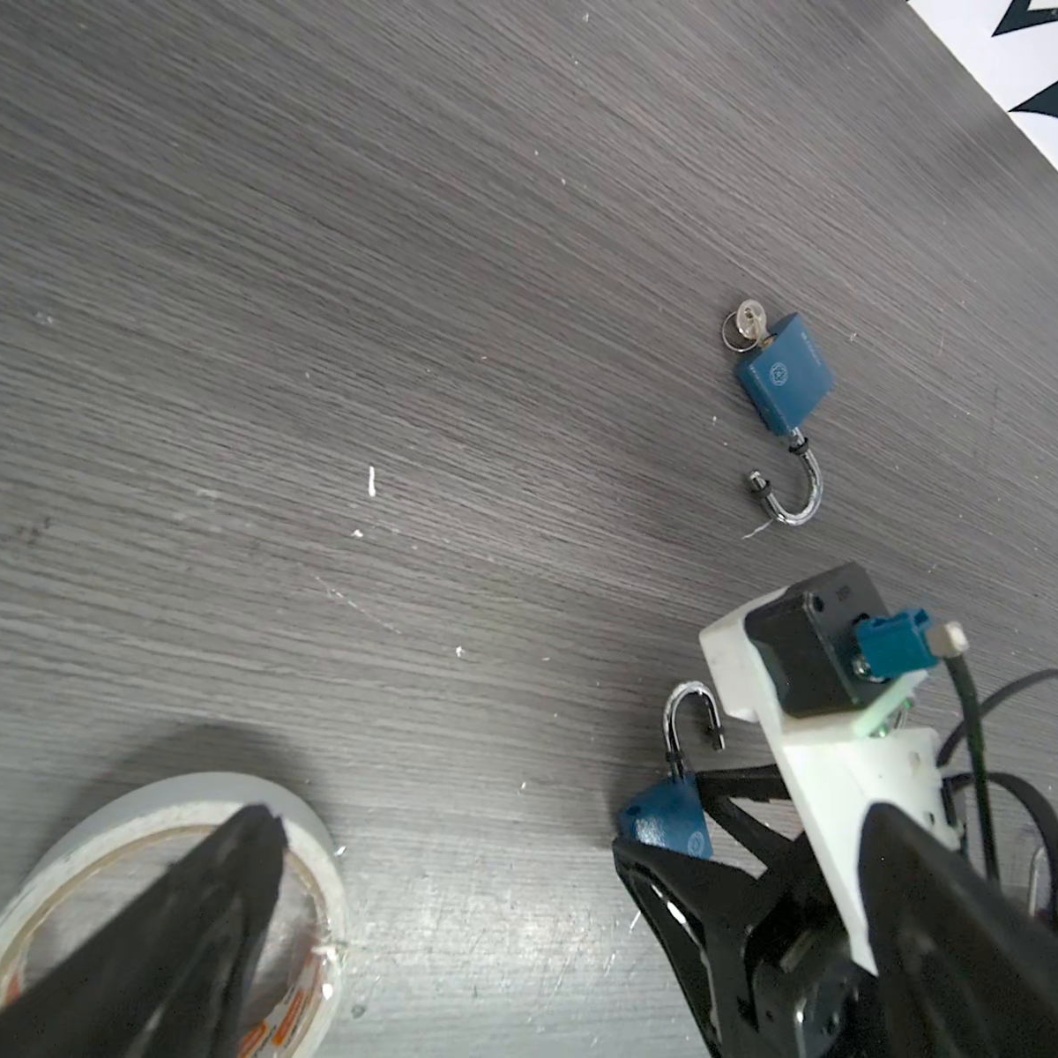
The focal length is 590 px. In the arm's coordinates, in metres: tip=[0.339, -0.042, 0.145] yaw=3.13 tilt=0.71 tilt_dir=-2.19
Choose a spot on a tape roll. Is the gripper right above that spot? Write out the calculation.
Tape roll: at (130, 839)
Spot straight below the gripper: (390, 692)
Gap right in the picture ≈ -0.073 m
Gap up in the picture ≈ -0.026 m
Picture right, in the arm's axes = (cos(yaw), sin(yaw)) = (cos(3.13), sin(3.13)) = (-1.000, 0.012)
Picture up, in the arm's axes = (-sin(yaw), cos(yaw)) = (-0.012, -1.000)
Move = gap right · picture right + gap up · picture up = -0.073 · (-1.000, 0.012) + (-0.026) · (-0.012, -1.000) = (0.073, 0.025) m
Target = tip + move = (0.339, -0.042) + (0.073, 0.025) = (0.412, -0.017) m
Distance to move = √(0.073² + 0.025²) = 0.077 m
Lined up (within 0.02 m)? 0.077 ≥ 0.02, so no
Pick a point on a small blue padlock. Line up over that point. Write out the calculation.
Small blue padlock: at (659, 817)
Spot straight below the gripper: (390, 692)
Gap right in the picture ≈ 0.111 m
Gap up in the picture ≈ -0.056 m
Picture right, in the arm's axes = (cos(yaw), sin(yaw)) = (cos(3.13), sin(3.13)) = (-1.000, 0.012)
Picture up, in the arm's axes = (-sin(yaw), cos(yaw)) = (-0.012, -1.000)
Move = gap right · picture right + gap up · picture up = 0.111 · (-1.000, 0.012) + (-0.056) · (-0.012, -1.000) = (-0.110, 0.057) m
Target = tip + move = (0.339, -0.042) + (-0.110, 0.057) = (0.229, 0.015) m
Distance to move = √((-0.110)² + 0.057²) = 0.124 m
Lined up before moving (within 0.02 m)? 0.124 ≥ 0.02, so no
